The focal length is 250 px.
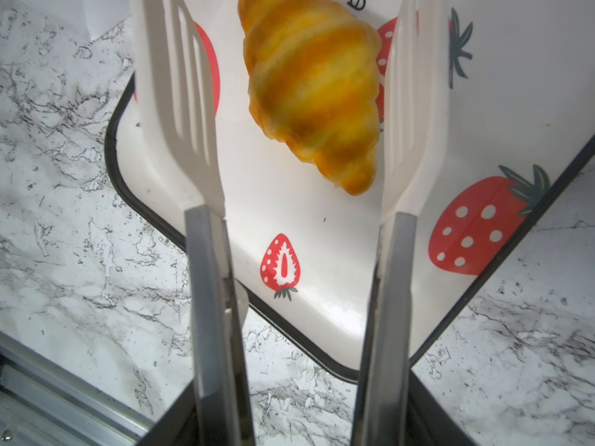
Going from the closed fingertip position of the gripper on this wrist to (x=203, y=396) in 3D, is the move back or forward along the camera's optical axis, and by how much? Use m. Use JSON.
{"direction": "back", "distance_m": 0.035}

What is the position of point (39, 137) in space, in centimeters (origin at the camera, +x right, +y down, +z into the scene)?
(-22.1, -6.9, 22.4)

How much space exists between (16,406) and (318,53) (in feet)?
1.315

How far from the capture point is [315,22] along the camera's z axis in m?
0.122

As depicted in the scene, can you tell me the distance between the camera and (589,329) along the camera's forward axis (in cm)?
15.6

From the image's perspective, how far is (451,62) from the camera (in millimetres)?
152

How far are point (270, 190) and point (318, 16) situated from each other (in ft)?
0.334

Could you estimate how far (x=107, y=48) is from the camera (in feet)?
0.663

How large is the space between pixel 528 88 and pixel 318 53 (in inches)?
5.30

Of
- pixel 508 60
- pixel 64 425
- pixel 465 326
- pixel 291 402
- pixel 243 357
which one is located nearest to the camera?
pixel 243 357

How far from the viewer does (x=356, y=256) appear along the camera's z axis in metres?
0.178

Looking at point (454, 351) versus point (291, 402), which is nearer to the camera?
point (454, 351)

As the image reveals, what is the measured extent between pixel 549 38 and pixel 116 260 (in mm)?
343

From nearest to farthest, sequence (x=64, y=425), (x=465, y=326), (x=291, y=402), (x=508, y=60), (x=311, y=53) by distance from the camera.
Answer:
(x=311, y=53) < (x=508, y=60) < (x=465, y=326) < (x=291, y=402) < (x=64, y=425)

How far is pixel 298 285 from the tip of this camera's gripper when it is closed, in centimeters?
9.4

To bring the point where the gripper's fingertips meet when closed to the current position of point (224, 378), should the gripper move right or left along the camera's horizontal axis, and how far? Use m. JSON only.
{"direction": "left", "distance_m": 0.027}

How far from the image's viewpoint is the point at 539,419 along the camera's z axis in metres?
0.169

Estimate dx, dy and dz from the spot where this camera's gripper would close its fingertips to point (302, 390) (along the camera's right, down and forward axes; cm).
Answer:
(-0.5, 7.5, 10.6)

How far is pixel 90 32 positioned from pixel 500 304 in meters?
0.354

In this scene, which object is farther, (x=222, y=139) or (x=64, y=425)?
(x=64, y=425)

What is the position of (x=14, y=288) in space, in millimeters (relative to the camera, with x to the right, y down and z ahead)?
(-262, 57, 247)

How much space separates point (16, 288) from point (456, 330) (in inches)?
14.95

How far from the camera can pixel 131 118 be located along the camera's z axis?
190 mm

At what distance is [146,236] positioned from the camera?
0.214 m

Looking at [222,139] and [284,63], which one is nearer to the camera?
[284,63]

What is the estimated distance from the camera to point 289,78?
128 millimetres

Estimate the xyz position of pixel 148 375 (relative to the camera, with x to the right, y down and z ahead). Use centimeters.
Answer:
(-13.0, 12.4, 22.8)
